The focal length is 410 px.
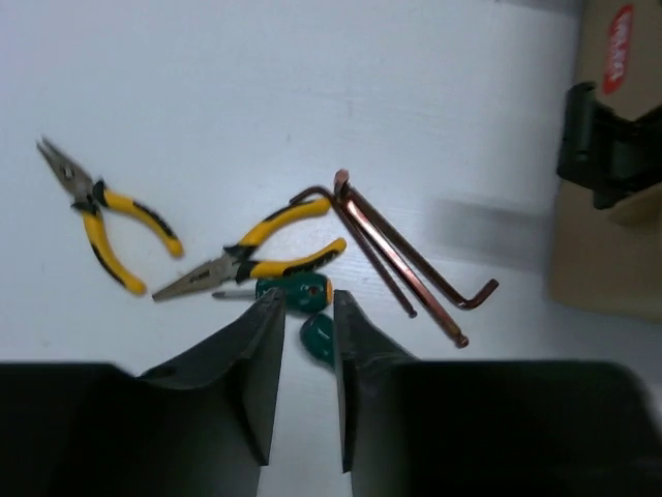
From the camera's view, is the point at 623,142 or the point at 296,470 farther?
the point at 296,470

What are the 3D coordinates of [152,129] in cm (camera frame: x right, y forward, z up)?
(-15.4, 36.5, 11.1)

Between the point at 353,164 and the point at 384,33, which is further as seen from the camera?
the point at 384,33

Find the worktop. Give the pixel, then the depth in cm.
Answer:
[311,84], 38.3 cm

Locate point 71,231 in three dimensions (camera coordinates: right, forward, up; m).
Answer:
(-0.215, 0.345, 0.018)

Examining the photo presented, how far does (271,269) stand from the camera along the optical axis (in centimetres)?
33.8

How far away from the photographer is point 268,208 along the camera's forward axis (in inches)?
14.15

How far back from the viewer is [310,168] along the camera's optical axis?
0.368 m

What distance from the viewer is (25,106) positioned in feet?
1.186

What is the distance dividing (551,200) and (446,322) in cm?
15.7

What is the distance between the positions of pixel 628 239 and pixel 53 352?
0.436 m

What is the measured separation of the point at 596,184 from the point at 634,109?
0.391 feet

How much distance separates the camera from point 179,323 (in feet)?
1.109

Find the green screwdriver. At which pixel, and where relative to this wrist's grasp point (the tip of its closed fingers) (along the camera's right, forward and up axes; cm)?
[297,293], offset (-1.5, 17.1, -1.6)

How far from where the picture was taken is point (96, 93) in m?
0.368

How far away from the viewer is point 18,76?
1.201 feet

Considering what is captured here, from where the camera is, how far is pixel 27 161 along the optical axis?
1.159ft

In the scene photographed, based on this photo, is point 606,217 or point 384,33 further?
point 384,33

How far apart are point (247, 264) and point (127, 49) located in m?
0.237
